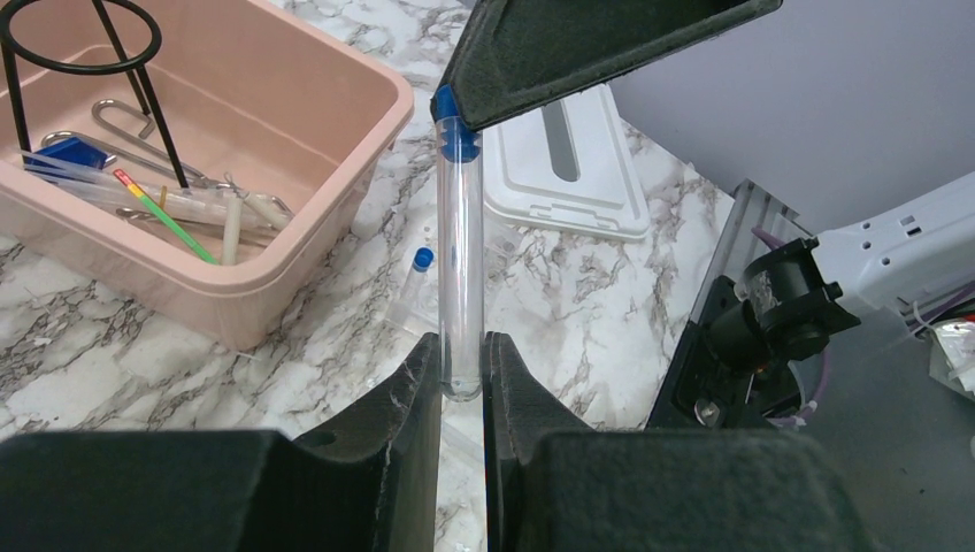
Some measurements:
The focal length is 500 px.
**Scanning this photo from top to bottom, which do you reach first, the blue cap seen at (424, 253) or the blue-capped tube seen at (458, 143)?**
the blue-capped tube

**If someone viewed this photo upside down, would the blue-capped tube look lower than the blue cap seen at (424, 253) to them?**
yes

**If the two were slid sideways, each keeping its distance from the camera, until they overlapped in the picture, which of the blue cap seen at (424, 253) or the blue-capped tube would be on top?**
the blue-capped tube

